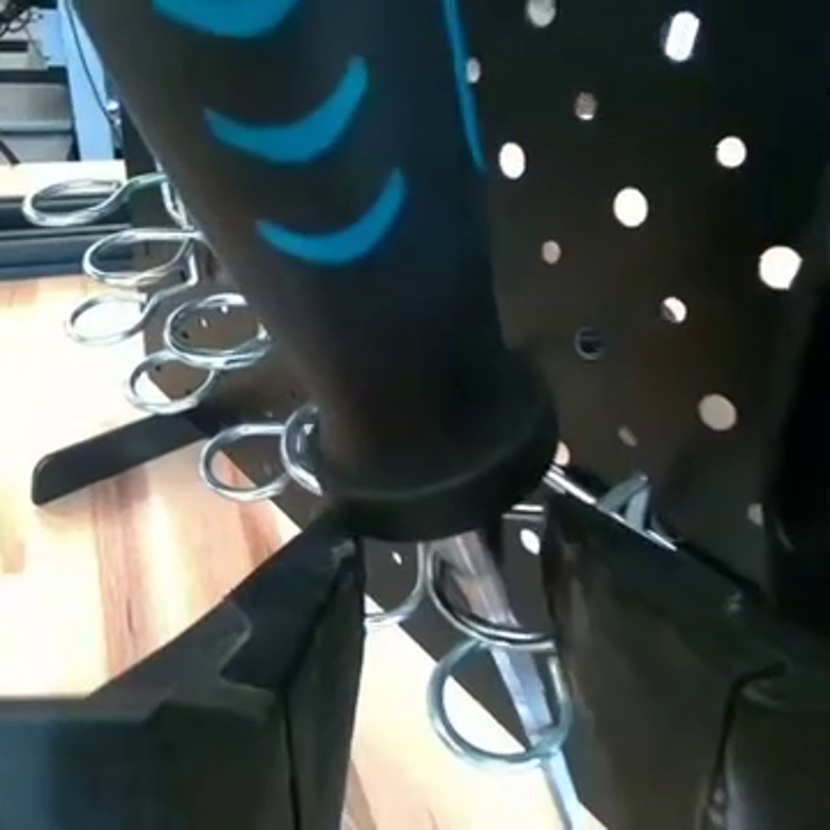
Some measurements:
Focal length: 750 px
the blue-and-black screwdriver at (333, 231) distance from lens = 7 centimeters
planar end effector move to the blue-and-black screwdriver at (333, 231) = left by 1 centimeter, up by 5 centimeters
